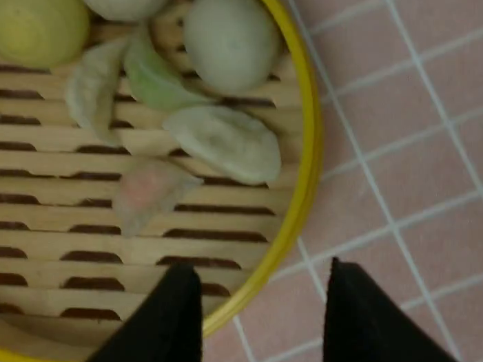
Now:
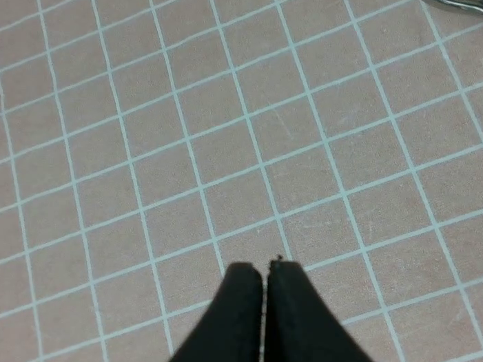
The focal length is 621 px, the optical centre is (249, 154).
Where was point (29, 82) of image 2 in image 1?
out of view
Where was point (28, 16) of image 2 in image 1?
out of view
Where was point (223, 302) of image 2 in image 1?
on the gripper
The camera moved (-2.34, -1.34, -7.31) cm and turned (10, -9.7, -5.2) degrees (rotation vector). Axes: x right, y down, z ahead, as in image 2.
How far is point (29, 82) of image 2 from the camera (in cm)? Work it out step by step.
Same point in image 1: out of view, so can't triangulate
Depth ≈ 47.6 cm
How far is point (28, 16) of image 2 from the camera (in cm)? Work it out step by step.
Same point in image 1: out of view, so can't triangulate
Depth ≈ 49.3 cm
